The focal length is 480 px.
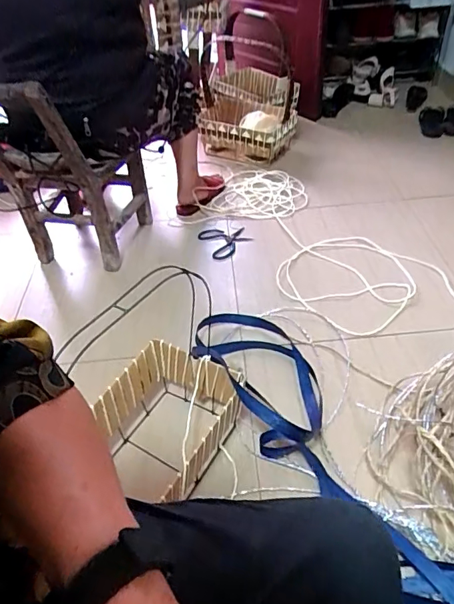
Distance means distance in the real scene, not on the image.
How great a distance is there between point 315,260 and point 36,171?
79.4 centimetres

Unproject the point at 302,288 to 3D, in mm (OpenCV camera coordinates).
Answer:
(205, -37, 1282)

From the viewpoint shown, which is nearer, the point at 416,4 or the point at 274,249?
the point at 274,249

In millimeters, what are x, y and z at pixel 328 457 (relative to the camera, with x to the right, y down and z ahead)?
(202, 309, 941)

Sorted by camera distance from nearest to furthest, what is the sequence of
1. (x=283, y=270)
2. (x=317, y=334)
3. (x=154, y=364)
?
(x=154, y=364) < (x=317, y=334) < (x=283, y=270)

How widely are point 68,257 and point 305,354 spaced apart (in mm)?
806

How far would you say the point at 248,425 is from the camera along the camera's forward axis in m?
0.997

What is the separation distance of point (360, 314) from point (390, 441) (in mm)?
387

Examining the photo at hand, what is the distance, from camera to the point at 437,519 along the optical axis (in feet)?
2.670

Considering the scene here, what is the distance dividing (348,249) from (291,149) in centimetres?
64.3

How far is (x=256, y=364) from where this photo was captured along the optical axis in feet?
3.662

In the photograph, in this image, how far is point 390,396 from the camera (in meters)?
1.005

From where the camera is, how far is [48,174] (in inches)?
47.79

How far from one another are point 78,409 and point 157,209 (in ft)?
4.899

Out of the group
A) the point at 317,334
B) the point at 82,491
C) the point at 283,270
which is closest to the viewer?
the point at 82,491

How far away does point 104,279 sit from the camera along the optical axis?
1.488m

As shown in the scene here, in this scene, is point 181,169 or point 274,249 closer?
point 274,249

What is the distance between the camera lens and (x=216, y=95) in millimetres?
2084

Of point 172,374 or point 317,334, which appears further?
point 317,334

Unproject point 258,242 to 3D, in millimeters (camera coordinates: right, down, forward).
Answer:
(97, -182, 1447)

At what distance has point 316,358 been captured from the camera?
42.74 inches

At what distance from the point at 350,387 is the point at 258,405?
0.285 m

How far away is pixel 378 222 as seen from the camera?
1522mm
